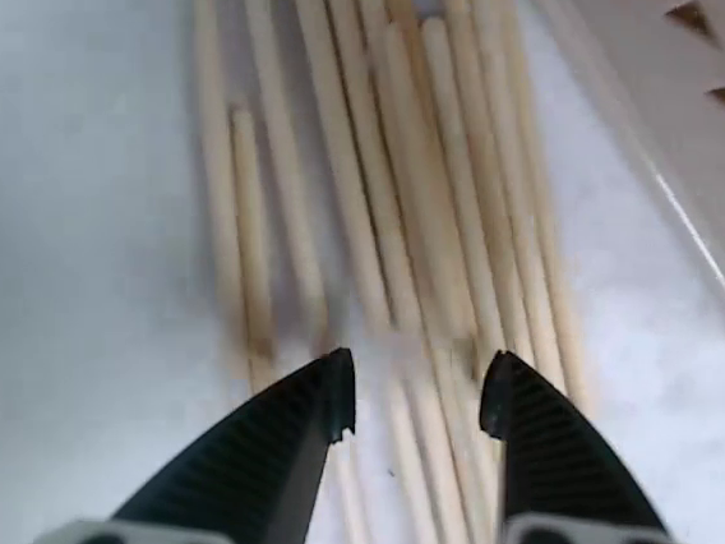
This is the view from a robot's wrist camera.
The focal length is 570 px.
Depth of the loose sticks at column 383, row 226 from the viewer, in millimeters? The camera is 126mm from the loose sticks at column 383, row 226.
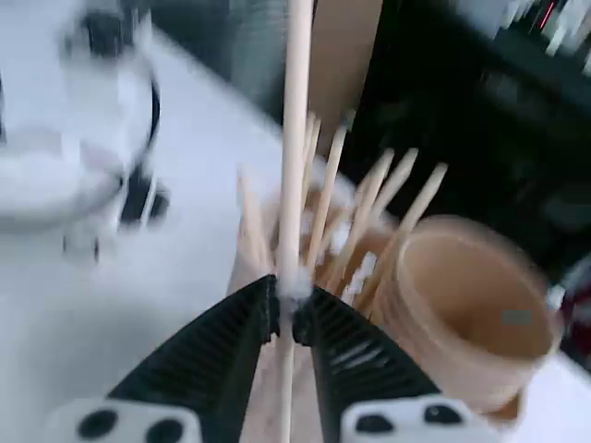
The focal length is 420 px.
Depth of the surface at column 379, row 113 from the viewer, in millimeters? The camera is 698mm from the surface at column 379, row 113.
